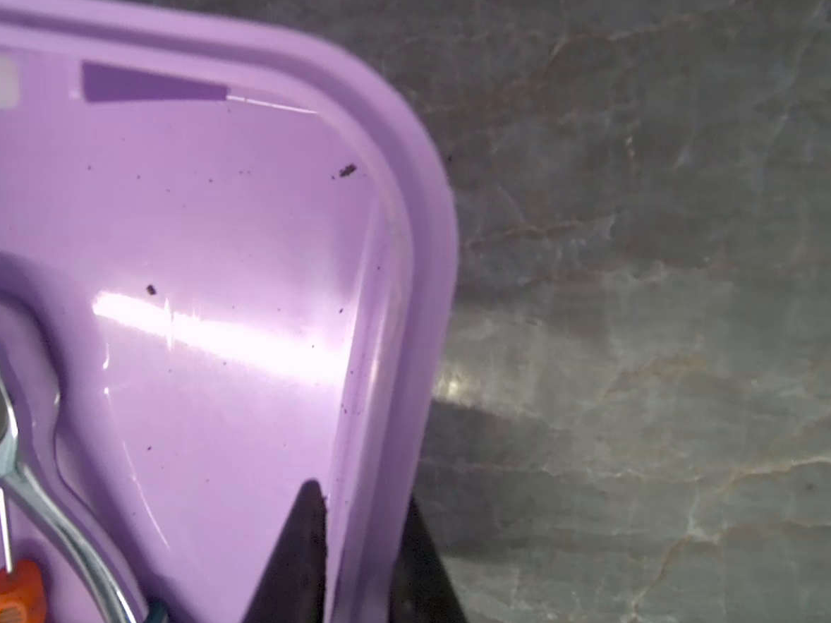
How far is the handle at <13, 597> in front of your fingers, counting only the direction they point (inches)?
1.2 inches

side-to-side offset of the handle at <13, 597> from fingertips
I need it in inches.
4.5 inches left

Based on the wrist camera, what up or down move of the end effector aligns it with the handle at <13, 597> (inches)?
3.4 inches down

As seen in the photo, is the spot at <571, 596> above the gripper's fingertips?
no

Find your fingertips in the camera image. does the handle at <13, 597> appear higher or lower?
lower

